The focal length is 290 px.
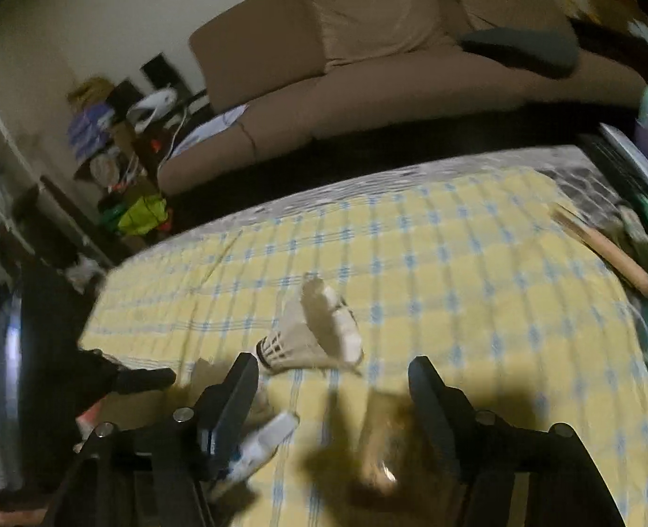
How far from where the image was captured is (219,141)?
2.665 ft

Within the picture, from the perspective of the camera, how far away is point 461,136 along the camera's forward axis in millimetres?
660

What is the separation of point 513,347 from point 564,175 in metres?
0.223

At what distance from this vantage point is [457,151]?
2.273ft

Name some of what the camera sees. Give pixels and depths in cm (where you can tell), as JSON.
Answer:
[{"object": "brown sofa", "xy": [386, 48], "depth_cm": 85.3}, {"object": "wooden stick", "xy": [608, 247]}, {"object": "gold packet", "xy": [381, 435], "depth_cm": 13.1}]

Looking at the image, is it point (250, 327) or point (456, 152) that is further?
point (456, 152)

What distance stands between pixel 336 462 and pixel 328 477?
12 millimetres

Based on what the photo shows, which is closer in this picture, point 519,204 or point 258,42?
point 519,204

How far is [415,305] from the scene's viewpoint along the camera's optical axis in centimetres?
20.6

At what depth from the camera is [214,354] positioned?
247 millimetres

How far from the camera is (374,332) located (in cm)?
20.4

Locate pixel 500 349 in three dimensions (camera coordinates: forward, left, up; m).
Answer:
(0.157, -0.115, -0.055)

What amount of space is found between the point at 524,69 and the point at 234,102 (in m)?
1.199

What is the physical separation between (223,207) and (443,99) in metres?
0.759

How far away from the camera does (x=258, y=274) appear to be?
11.64 inches

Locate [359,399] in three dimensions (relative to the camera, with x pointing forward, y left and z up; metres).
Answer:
(0.175, -0.023, -0.089)

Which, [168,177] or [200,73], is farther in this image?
[200,73]

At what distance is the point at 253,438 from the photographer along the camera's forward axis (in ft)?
0.536
